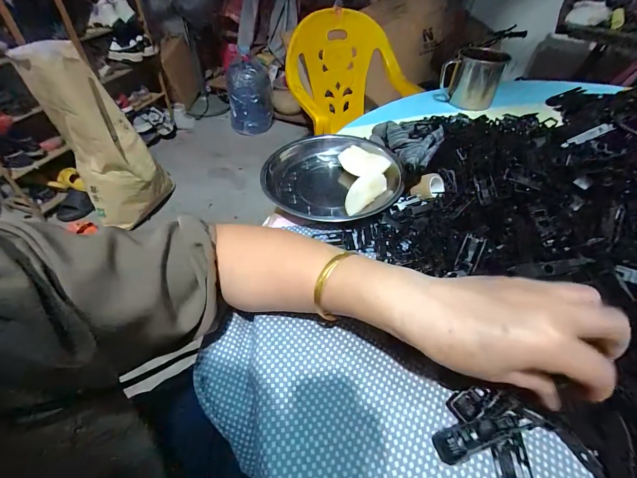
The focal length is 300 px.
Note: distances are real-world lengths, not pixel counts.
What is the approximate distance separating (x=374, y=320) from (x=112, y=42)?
7.387 feet

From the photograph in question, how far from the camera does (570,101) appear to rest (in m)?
0.627

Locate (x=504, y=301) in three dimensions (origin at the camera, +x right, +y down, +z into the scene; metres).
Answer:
(0.110, 0.037, 0.179)

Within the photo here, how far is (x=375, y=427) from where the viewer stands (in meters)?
0.226

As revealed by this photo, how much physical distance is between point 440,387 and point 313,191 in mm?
276

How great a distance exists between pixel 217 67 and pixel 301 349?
9.261 ft

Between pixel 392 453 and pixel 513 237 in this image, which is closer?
pixel 392 453

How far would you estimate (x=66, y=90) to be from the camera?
112.3cm

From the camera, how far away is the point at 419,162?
0.360 meters

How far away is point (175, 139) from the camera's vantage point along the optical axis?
2162 millimetres

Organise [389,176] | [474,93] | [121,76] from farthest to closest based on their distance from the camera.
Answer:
[121,76], [474,93], [389,176]

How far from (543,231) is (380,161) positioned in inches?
7.94

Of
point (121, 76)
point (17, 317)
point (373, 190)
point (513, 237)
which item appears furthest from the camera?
point (121, 76)

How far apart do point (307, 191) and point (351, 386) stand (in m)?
0.258

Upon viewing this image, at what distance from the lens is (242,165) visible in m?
1.907

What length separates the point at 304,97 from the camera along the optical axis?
3.781ft

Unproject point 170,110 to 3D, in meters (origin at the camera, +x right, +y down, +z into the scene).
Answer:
(-1.139, -0.989, 2.335)

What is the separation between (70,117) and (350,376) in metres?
1.451

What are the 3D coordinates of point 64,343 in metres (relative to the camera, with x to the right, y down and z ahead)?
(-0.137, 0.057, 0.164)

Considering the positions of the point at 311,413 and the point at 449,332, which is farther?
the point at 311,413

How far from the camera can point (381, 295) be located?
8.14 inches

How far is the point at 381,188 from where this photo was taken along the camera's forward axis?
401mm

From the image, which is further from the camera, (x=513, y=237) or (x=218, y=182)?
(x=218, y=182)
